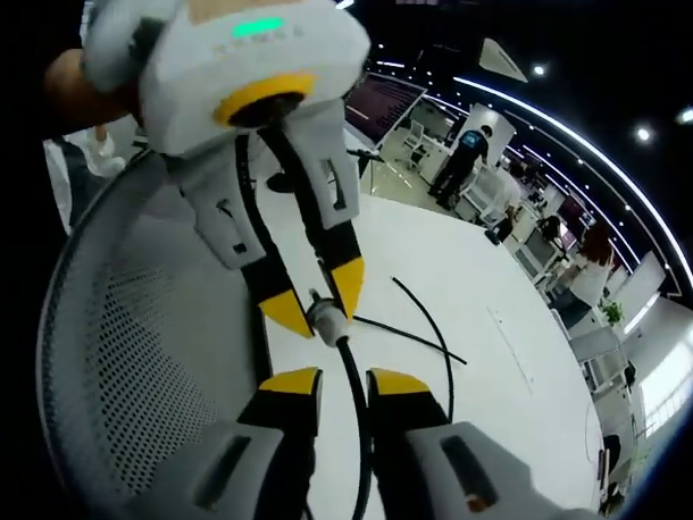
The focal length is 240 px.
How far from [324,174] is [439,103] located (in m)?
7.193

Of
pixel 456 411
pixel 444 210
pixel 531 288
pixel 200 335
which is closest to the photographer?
pixel 200 335

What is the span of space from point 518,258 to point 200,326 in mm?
2968

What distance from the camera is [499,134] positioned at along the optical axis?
4865mm

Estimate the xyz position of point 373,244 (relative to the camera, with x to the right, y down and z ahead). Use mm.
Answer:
(63, -36, 561)

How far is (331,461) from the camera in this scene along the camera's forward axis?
207 mm

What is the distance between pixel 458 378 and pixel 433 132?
20.930 ft

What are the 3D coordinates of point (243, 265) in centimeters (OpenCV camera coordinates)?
(-4.8, 0.2, 10.5)

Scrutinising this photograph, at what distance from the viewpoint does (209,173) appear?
0.083 meters

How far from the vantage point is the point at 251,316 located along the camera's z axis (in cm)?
31.6

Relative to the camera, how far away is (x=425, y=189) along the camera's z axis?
4.075 m

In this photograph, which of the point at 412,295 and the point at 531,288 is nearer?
the point at 412,295

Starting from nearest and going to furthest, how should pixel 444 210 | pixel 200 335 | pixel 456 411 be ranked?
pixel 200 335, pixel 456 411, pixel 444 210

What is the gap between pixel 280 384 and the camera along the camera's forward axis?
8.7cm

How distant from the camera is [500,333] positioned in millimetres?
519

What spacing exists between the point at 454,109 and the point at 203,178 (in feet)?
24.153

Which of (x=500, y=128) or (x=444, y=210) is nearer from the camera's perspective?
(x=444, y=210)

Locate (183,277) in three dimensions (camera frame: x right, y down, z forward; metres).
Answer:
(-0.246, 0.025, 0.301)

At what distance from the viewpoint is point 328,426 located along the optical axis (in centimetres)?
24.2

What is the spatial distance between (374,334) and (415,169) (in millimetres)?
5062

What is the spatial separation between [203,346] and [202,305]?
0.062 meters

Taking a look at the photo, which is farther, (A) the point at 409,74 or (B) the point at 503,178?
(A) the point at 409,74

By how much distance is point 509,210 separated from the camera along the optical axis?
2.583 meters
